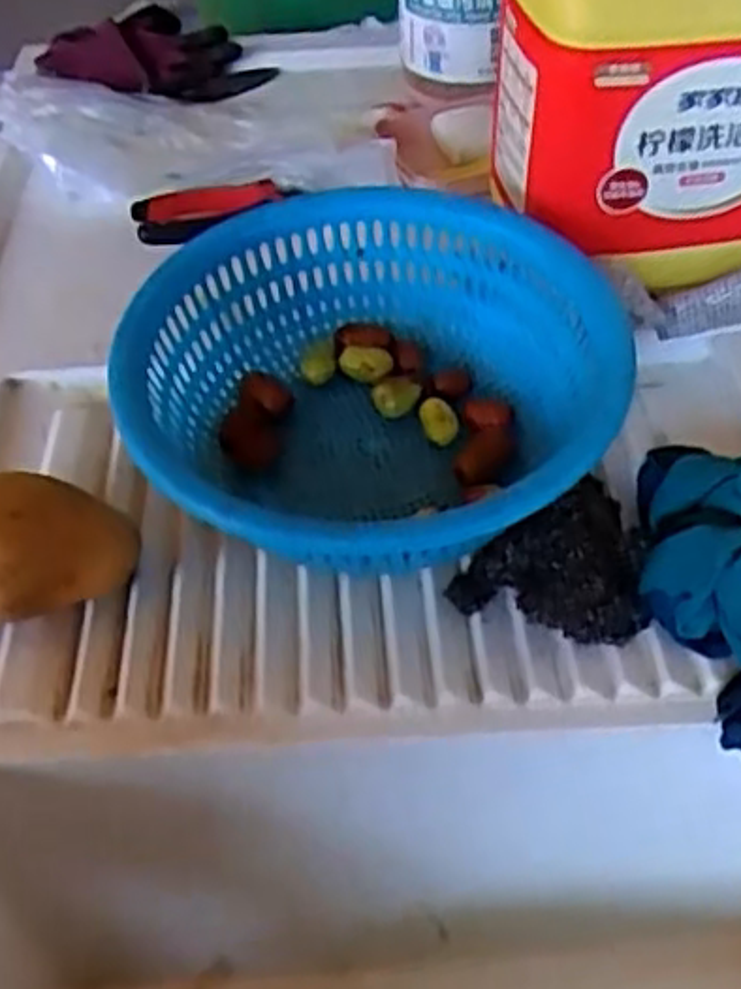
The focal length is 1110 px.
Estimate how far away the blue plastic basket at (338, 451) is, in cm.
59.4
